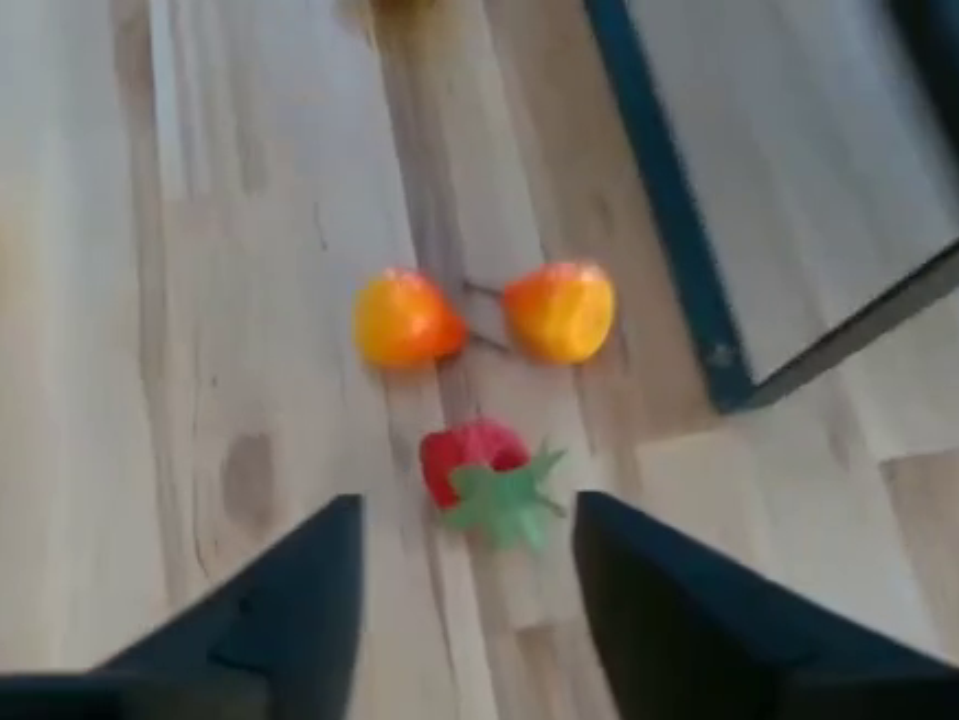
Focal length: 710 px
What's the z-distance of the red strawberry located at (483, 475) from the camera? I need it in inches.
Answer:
The red strawberry located at (483, 475) is at a depth of 7.7 inches.
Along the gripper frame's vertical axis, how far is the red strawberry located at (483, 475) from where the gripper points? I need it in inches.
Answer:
The up/down move of the end effector in its own frame that lines it up with the red strawberry located at (483, 475) is 1.3 inches down.
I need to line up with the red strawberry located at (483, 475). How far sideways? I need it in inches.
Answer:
The side offset from the fingertips to the red strawberry located at (483, 475) works out to 0.3 inches right.
